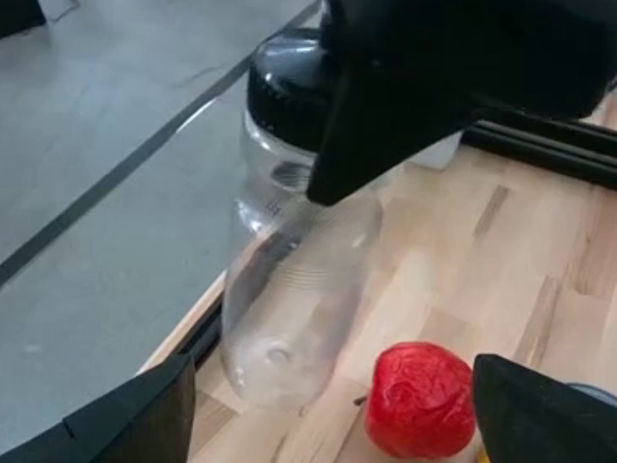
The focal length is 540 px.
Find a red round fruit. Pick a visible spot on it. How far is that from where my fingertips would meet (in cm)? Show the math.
Where the fingertips would meet: pixel (338, 375), depth ≈ 11.0 cm
Red round fruit: pixel (419, 406), depth ≈ 33.8 cm
Ahead = object depth - fingertip depth = 33.8 - 11.0 = 22.8 cm
Right of the fingertips ≈ 7.2 cm
Down from the fingertips ≈ 5.9 cm
Straight-line distance = √(ahead² + right² + down²) = √(22.8² + 7.2² + 5.9²) = 24.6 cm
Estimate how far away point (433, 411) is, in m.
0.34
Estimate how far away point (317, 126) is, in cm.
19.8
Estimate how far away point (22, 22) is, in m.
2.67
